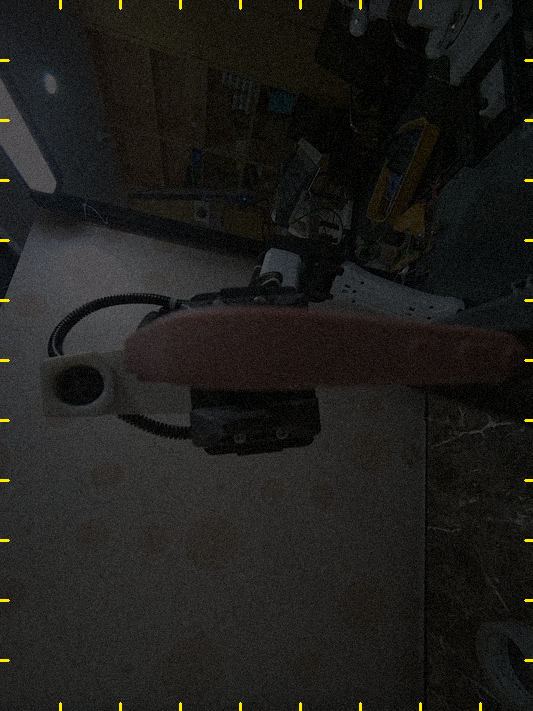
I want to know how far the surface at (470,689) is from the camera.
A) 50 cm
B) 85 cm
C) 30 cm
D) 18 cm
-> A
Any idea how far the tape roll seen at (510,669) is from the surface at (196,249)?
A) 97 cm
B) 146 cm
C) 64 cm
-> A
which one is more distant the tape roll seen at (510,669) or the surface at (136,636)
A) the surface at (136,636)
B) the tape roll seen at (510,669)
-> A
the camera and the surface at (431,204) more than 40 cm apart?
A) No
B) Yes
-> B
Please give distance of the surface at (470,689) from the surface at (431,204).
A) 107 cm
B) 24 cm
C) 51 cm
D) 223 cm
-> A
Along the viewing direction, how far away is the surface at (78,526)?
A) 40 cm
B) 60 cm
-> B
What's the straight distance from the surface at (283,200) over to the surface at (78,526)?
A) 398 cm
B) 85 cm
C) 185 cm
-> B
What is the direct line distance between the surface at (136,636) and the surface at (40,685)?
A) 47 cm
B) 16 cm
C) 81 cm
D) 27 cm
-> B
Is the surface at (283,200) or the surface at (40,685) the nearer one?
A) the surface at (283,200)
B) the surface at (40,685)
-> B
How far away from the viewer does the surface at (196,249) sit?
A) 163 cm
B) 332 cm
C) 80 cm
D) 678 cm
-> C
